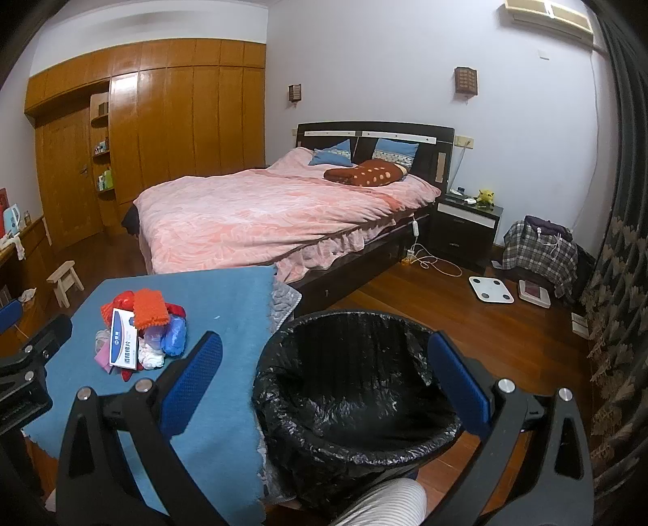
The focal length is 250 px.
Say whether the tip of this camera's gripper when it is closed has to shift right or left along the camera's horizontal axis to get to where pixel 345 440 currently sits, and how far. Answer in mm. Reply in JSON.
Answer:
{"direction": "right", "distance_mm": 37}

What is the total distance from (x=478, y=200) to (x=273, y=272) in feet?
5.668

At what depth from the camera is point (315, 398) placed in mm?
471

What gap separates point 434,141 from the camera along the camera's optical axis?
177.6 cm

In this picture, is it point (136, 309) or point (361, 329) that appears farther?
point (361, 329)

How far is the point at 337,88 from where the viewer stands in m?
2.269

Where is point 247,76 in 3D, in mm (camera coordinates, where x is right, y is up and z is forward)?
(-1149, 2768, 2723)

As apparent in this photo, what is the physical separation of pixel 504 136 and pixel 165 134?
3.624m

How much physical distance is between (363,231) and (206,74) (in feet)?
10.339

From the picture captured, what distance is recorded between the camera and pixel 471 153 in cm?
163.5

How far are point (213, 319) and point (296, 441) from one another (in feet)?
1.079

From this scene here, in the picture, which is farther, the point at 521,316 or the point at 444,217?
the point at 444,217

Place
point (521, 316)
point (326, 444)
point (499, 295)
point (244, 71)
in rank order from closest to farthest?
1. point (326, 444)
2. point (521, 316)
3. point (499, 295)
4. point (244, 71)

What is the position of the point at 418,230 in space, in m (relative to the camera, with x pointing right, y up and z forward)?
(0.689, 0.259, 1.733)

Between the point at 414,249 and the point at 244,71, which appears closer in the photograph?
the point at 414,249

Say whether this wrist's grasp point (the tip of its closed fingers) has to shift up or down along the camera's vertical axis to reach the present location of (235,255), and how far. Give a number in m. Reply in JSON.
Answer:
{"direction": "up", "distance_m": 0.070}

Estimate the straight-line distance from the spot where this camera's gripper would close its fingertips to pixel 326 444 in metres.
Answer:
0.192

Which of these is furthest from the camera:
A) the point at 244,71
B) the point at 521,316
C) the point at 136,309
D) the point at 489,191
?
the point at 244,71

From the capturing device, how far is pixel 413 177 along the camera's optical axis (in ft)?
6.294

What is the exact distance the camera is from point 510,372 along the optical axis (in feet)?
2.766

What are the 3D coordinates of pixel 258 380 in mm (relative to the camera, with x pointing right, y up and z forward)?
(-92, -158, 307)

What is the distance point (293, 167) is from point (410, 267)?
153.7 cm

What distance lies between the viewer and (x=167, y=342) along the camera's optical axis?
355 mm

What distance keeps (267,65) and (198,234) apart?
11.737ft

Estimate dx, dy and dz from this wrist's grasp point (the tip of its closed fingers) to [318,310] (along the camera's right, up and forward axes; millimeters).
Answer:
(-37, -191, 1122)

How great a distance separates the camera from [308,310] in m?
1.186

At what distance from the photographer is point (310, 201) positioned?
1.213 metres
